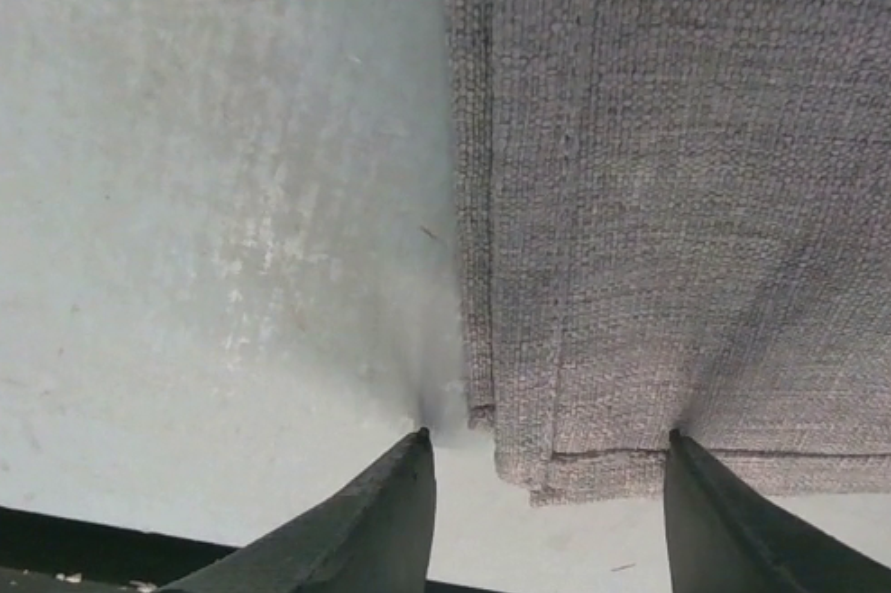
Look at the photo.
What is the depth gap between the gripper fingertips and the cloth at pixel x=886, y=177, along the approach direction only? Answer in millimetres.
6 millimeters
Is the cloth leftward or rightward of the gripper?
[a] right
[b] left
[a] right
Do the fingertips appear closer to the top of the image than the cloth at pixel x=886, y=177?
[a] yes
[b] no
[b] no
